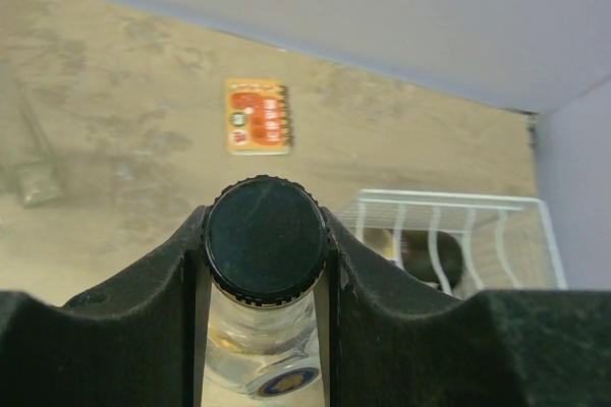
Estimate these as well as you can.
1. When the small orange notebook is moved to the label, is the motion up or down in the image?
down
2. Is the small orange notebook narrow enough for fingers limited to a 0.2 m opening?
Yes.
3. The label stays put while the small orange notebook is moved to it. Is that move closer to the camera or farther from the camera?
closer
